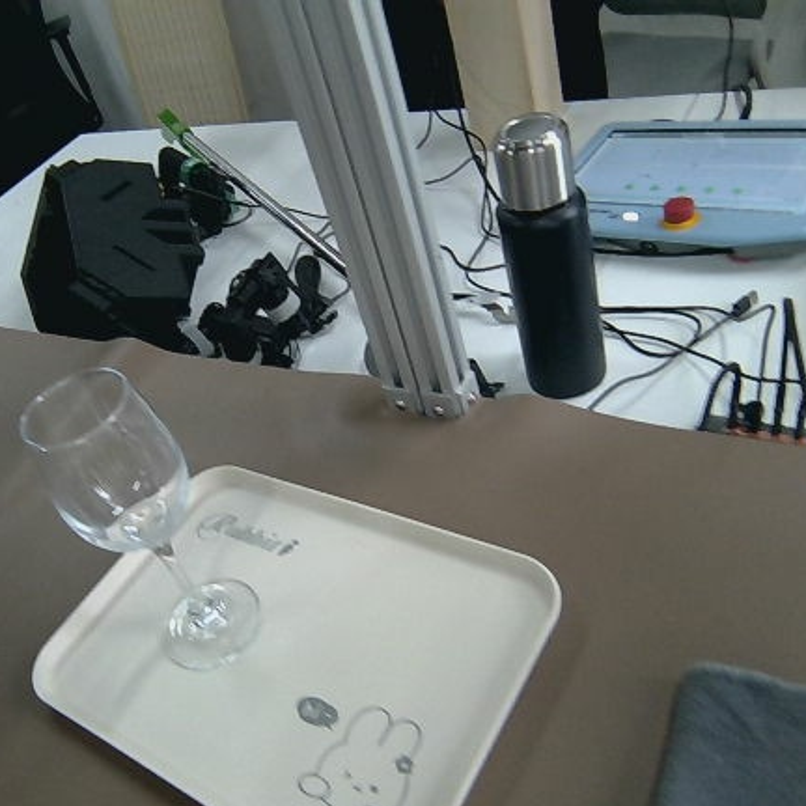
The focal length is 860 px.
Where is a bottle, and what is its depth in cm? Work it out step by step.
Position in the image: (541, 209)
Edge pixels: (506, 262), (593, 248)
Size in pixels = √((593 - 506)² + (262 - 248)²) = 88 px
True size ≈ 6.9 cm
Depth = focal length · true size / size in pixels = 860 · 6.9 / 88 = 67.4 cm
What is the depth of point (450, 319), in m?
0.611
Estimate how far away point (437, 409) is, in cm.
65.2
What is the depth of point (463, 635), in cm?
51.2
